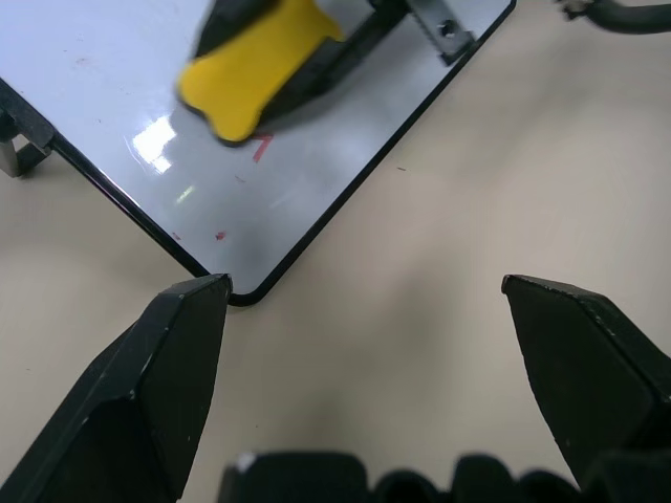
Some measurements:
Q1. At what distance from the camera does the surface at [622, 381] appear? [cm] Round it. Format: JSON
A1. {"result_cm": 6}

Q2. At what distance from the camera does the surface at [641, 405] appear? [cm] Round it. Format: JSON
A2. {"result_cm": 6}

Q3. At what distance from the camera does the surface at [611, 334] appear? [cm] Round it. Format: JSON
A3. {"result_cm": 7}

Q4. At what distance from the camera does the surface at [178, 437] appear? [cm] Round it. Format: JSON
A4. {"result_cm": 7}

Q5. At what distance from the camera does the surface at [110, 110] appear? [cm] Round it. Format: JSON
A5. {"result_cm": 16}

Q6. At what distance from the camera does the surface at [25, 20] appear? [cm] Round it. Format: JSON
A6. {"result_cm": 15}

